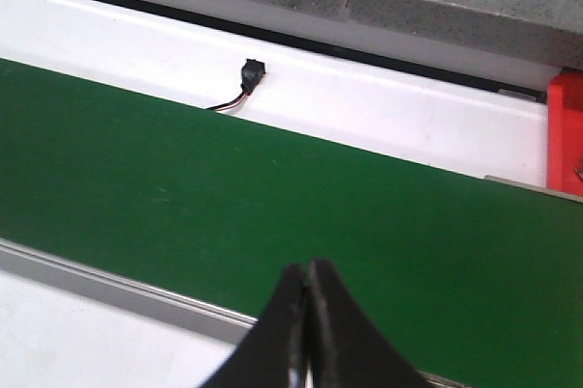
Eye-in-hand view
[request] How far is the red tray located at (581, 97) from where the fingertips are in centimeters? Digits only.
[reply] 44.8
